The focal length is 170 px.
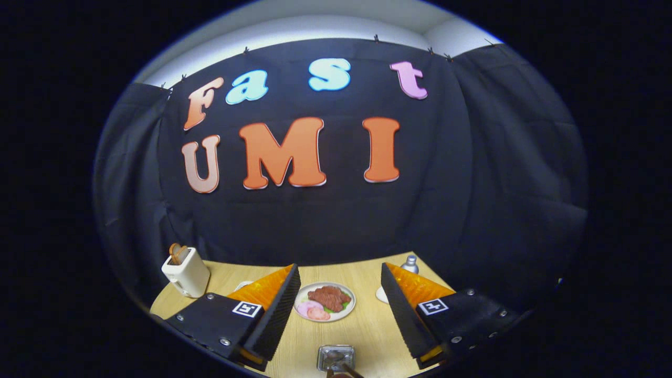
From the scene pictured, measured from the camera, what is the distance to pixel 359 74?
532 millimetres

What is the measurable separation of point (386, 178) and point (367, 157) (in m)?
0.129

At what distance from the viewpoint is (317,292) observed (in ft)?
1.659

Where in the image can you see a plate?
(325, 301)

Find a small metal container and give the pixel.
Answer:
(336, 358)

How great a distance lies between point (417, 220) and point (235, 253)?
992mm

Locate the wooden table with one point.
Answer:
[368,331]

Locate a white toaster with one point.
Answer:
[186, 272]

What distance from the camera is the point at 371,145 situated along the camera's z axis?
0.640 m

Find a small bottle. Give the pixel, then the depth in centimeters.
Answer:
(410, 264), 43.1 centimeters

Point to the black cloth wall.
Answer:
(499, 184)

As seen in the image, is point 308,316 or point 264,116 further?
point 264,116

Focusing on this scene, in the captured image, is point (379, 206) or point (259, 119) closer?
point (259, 119)

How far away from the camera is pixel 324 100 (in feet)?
1.864

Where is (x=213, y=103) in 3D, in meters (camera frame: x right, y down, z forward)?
(-0.597, -0.500, 0.520)

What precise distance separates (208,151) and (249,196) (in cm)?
33.1

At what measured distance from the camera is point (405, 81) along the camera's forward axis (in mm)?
544

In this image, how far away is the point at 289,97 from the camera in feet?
1.824

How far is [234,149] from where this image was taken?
24.11 inches

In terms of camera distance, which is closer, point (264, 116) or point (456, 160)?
point (264, 116)

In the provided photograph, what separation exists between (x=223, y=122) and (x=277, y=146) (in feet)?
1.037

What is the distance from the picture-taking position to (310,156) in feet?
2.109

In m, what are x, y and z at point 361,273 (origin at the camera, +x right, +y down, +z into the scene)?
(0.092, 0.379, 0.661)
